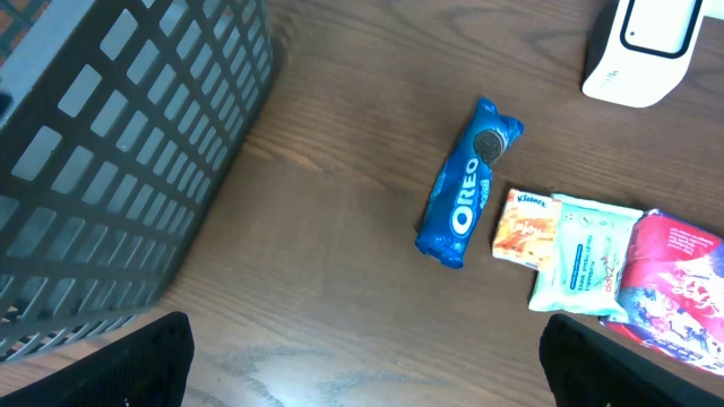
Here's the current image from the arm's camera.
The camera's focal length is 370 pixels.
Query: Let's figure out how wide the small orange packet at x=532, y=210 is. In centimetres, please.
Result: The small orange packet at x=532, y=210: about 5.4 centimetres.
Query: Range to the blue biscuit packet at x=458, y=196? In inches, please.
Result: It's 15.0 inches away.
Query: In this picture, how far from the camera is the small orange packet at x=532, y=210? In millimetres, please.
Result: I'd say 371 millimetres.
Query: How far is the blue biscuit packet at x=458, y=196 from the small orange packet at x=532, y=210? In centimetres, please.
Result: I get 7.4 centimetres.
